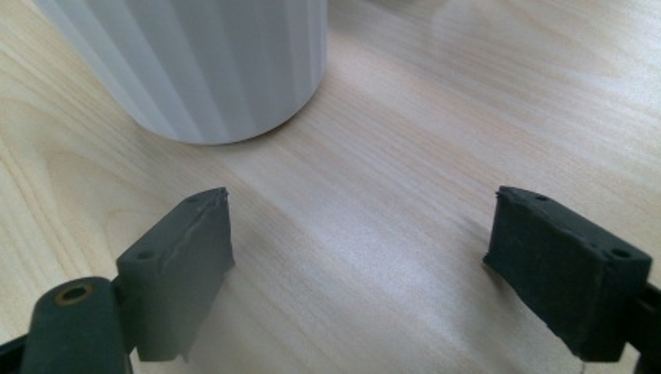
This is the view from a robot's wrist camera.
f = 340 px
> Say which is more distant from the camera: the spot at (x=552, y=354) or the spot at (x=169, y=206).
spot at (x=169, y=206)
> Say which is more distant from the camera: the spot at (x=502, y=217) or the spot at (x=579, y=102).
spot at (x=579, y=102)
> Say which is more distant from the camera: the spot at (x=254, y=312) or the spot at (x=250, y=153).
spot at (x=250, y=153)
> Camera distance of the spot at (x=519, y=88) in mm? Number only.
136
> From the spot at (x=502, y=217), how far is the spot at (x=169, y=206) in mm? Number only.
101
